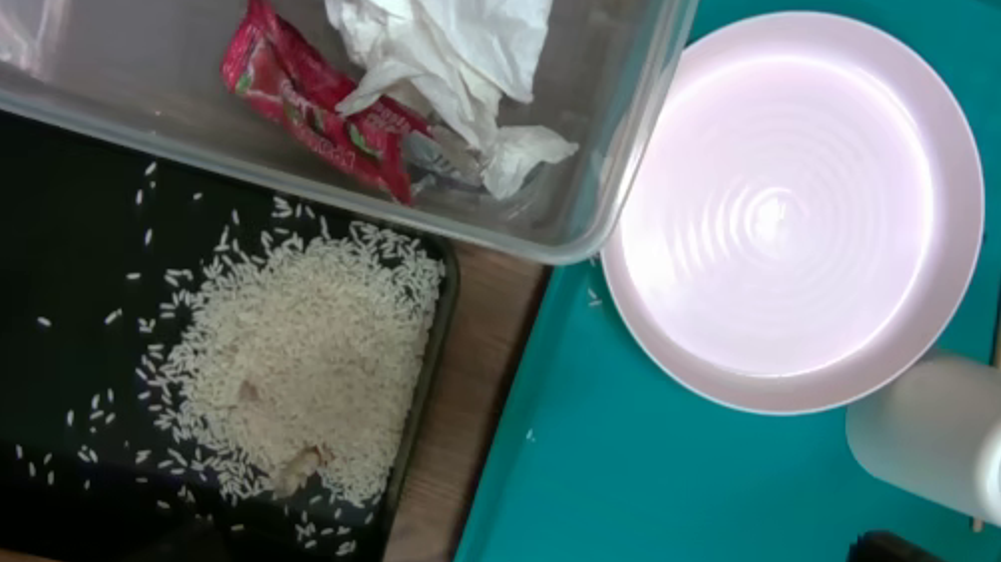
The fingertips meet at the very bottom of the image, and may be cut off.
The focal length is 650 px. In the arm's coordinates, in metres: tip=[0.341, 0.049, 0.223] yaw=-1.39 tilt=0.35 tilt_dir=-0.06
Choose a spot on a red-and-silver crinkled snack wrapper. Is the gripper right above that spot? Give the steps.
Red-and-silver crinkled snack wrapper: pixel (280, 74)
Going straight down, the gripper lands at: (499, 342)
Error right in the image ≈ -0.086 m
Error up in the image ≈ 0.111 m
Image right, in the arm's axes = (cos(yaw), sin(yaw)) = (cos(-1.39), sin(-1.39)) = (0.180, -0.984)
Image up, in the arm's axes = (-sin(yaw), cos(yaw)) = (0.984, 0.180)
Move = error right * image right + error up * image up = -0.086 * (0.180, -0.984) + 0.111 * (0.984, 0.180) = (0.094, 0.105) m
New position = tip + move = (0.341, 0.049) + (0.094, 0.105) = (0.435, 0.154) m
Length of the move = sqrt(0.094^2 + 0.105^2) = 0.141 m
Lined up (within 0.02 m)? 0.141 >= 0.02, so no
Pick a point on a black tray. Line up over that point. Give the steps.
Black tray: pixel (22, 188)
Going straight down, the gripper lands at: (499, 342)
Error right in the image ≈ -0.218 m
Error up in the image ≈ 0.071 m
Image right, in the arm's axes = (cos(yaw), sin(yaw)) = (cos(-1.39), sin(-1.39)) = (0.180, -0.984)
Image up, in the arm's axes = (-sin(yaw), cos(yaw)) = (0.984, 0.180)
Move = error right * image right + error up * image up = -0.218 * (0.180, -0.984) + 0.071 * (0.984, 0.180) = (0.031, 0.227) m
New position = tip + move = (0.341, 0.049) + (0.031, 0.227) = (0.372, 0.276) m
Length of the move = sqrt(0.031^2 + 0.227^2) = 0.229 m
Lined up before moving (within 0.02 m)? 0.229 >= 0.02, so no
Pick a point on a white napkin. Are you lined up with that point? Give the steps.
White napkin: pixel (443, 26)
Going straight down, the gripper lands at: (499, 342)
Error right in the image ≈ -0.023 m
Error up in the image ≈ 0.130 m
Image right, in the arm's axes = (cos(yaw), sin(yaw)) = (cos(-1.39), sin(-1.39)) = (0.180, -0.984)
Image up, in the arm's axes = (-sin(yaw), cos(yaw)) = (0.984, 0.180)
Move = error right * image right + error up * image up = -0.023 * (0.180, -0.984) + 0.130 * (0.984, 0.180) = (0.124, 0.046) m
New position = tip + move = (0.341, 0.049) + (0.124, 0.046) = (0.465, 0.095) m
Length of the move = sqrt(0.124^2 + 0.046^2) = 0.132 m
Lined up (within 0.02 m)? 0.132 >= 0.02, so no
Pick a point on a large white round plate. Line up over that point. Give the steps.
Large white round plate: pixel (792, 246)
Going straight down, the gripper lands at: (499, 342)
Error right in the image ≈ 0.145 m
Error up in the image ≈ 0.049 m
Image right, in the arm's axes = (cos(yaw), sin(yaw)) = (cos(-1.39), sin(-1.39)) = (0.180, -0.984)
Image up, in the arm's axes = (-sin(yaw), cos(yaw)) = (0.984, 0.180)
Move = error right * image right + error up * image up = 0.145 * (0.180, -0.984) + 0.049 * (0.984, 0.180) = (0.074, -0.134) m
New position = tip + move = (0.341, 0.049) + (0.074, -0.134) = (0.415, -0.085) m
Length of the move = sqrt(0.074^2 + (-0.134)^2) = 0.153 m
Lined up before moving (within 0.02 m)? 0.153 >= 0.02, so no
